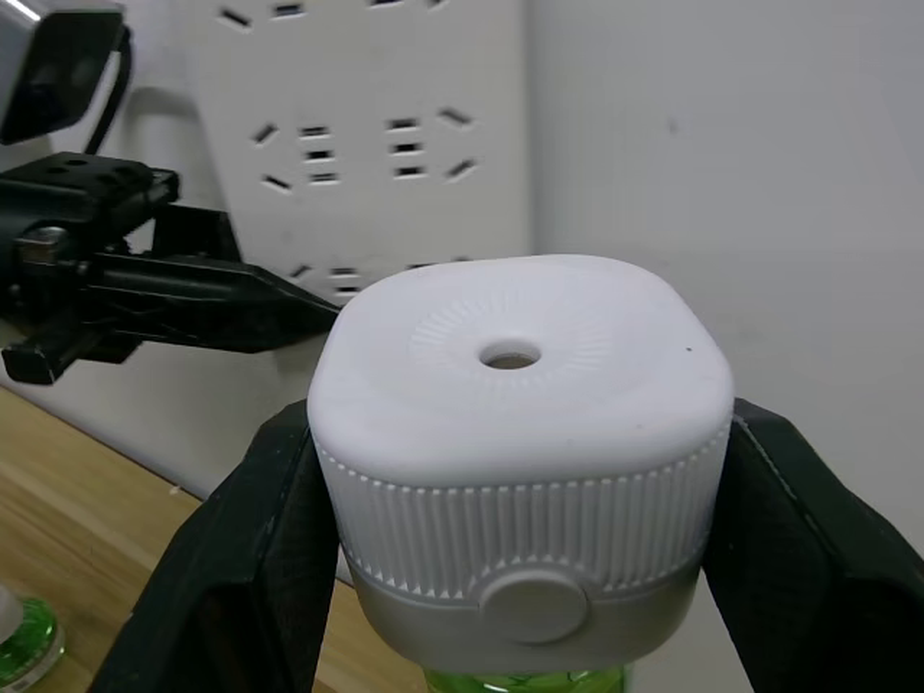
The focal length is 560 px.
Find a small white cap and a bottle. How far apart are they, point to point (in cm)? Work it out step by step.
Small white cap: pixel (521, 415), depth ≈ 6.6 cm
Bottle: pixel (31, 628), depth ≈ 28.6 cm
Offset across the image ≈ 27.3 cm
Depth offset = 28.6 - 6.6 = 22.0 cm
Total distance = √(offset across the image² + depth offset²) = √(27.3² + 22.0²) = 35.1 cm
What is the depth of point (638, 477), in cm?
6.3
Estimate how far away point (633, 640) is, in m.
0.077
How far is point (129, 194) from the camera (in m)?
0.168
